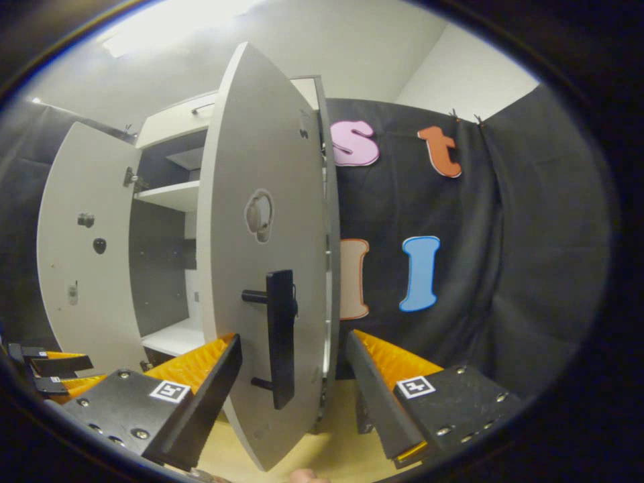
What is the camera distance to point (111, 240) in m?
0.300

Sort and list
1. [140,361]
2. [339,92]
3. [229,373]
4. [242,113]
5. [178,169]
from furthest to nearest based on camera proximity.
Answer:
[339,92], [178,169], [140,361], [242,113], [229,373]

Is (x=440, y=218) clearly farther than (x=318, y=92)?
Yes

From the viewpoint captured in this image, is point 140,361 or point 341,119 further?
point 341,119

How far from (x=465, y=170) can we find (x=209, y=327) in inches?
34.14

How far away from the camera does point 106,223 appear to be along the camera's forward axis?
0.934 feet

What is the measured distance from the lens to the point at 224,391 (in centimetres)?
8.5

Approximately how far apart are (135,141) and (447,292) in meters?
1.038

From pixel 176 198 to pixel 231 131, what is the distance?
16.60 inches

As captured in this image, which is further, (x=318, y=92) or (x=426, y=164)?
(x=426, y=164)

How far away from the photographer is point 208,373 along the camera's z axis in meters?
0.080

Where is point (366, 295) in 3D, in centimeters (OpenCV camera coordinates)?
(13.6, 18.0, 61.4)

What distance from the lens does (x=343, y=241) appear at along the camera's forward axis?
63.1 cm

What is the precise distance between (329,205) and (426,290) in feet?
1.555

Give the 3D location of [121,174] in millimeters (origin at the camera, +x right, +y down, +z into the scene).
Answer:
(-451, -184, 311)

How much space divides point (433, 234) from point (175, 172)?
0.832 meters

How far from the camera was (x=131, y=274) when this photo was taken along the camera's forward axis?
0.364 m

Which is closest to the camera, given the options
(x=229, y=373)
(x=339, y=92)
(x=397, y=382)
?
(x=397, y=382)

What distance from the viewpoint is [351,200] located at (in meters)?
0.640

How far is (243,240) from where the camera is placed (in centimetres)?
16.0

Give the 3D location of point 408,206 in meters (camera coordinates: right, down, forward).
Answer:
(0.271, -0.123, 0.622)

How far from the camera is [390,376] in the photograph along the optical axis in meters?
0.084

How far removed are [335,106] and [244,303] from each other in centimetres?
88.5
